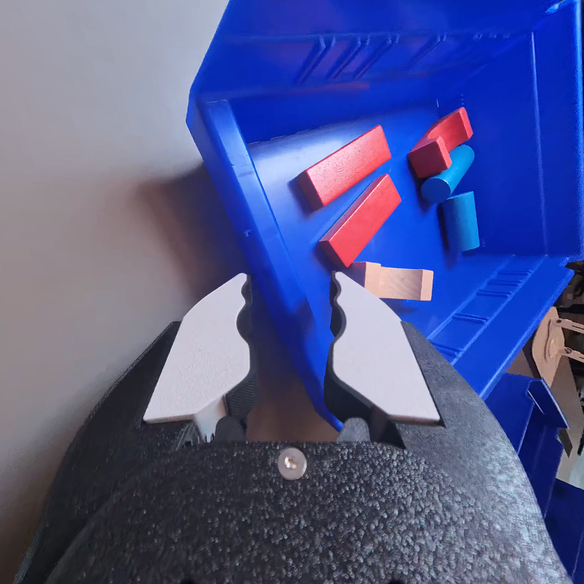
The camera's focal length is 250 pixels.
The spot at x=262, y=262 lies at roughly 14 centimeters from the camera.
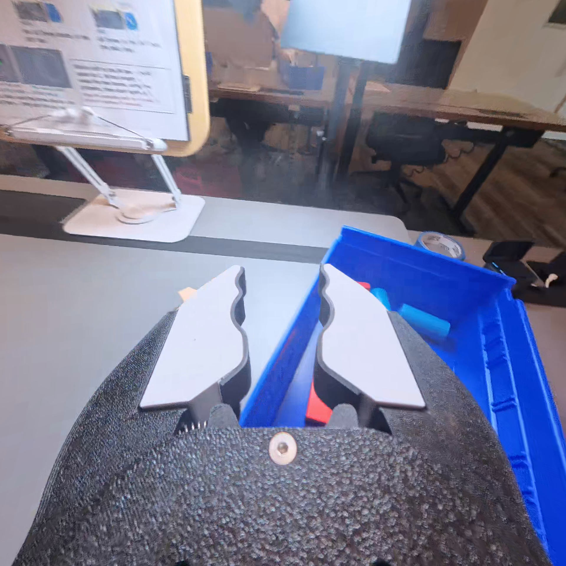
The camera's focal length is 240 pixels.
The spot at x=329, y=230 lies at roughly 49 centimeters from the camera.
